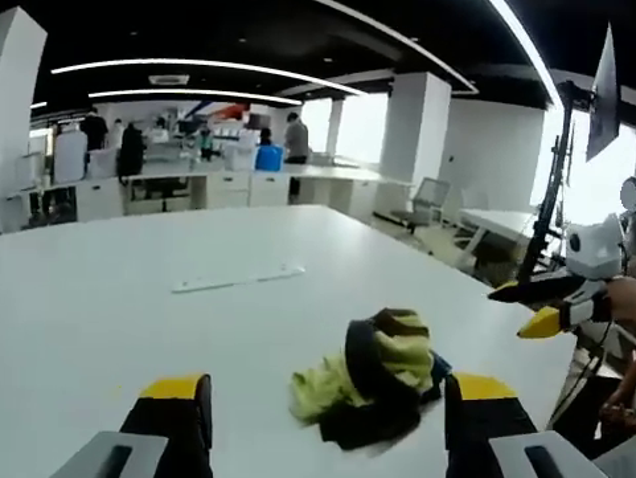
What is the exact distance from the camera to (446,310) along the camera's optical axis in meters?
0.54

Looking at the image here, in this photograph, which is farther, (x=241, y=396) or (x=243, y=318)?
(x=243, y=318)

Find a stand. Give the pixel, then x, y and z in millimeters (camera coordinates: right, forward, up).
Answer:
(552, 191), at (769, 677, 175)

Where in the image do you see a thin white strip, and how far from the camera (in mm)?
(236,280), 563 mm

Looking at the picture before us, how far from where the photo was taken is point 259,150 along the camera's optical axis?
2.58 m

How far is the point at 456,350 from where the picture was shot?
410mm

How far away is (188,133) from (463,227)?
556.4 cm

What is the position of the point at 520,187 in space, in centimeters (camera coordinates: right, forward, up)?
(319.1, 355.4, 88.0)

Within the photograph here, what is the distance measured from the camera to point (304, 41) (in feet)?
11.57

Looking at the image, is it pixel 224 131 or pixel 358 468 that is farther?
pixel 224 131

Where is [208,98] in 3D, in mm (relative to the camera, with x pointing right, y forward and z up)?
(-2575, 5661, 3332)

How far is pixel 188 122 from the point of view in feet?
17.42

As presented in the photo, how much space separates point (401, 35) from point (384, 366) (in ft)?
12.06

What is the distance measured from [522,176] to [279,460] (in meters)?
4.81

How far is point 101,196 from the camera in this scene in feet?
5.68

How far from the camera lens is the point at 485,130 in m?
3.89

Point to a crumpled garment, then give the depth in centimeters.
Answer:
(372,360), 27.8 centimeters

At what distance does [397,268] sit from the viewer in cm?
73.0

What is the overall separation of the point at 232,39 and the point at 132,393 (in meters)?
4.72

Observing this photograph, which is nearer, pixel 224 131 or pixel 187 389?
pixel 187 389

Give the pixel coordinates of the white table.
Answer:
(48,301)
